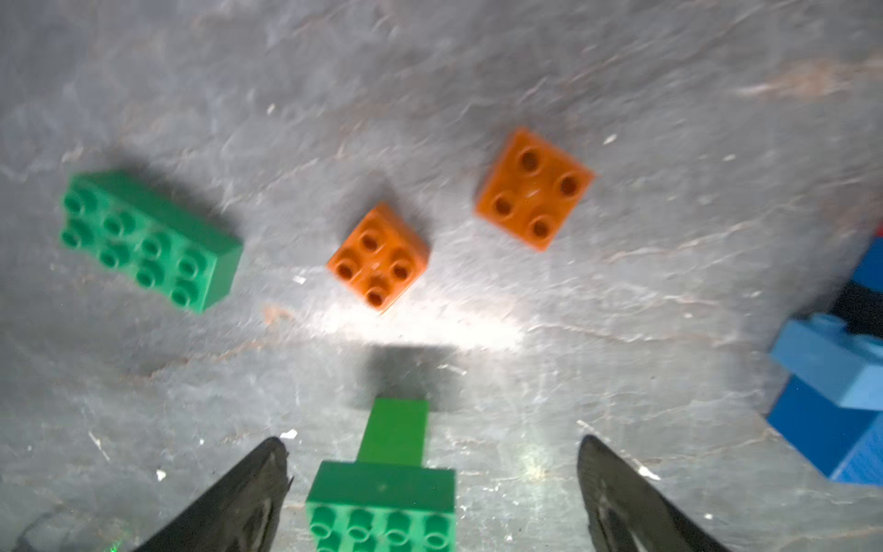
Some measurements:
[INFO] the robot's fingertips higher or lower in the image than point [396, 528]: higher
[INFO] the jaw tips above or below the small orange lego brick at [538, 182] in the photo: below
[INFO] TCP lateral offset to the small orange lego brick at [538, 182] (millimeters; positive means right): 37
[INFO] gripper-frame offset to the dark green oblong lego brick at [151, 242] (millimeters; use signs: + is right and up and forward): -121, 40, 60
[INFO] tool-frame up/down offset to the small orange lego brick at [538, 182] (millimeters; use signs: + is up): 66
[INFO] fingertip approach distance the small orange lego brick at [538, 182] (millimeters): 51
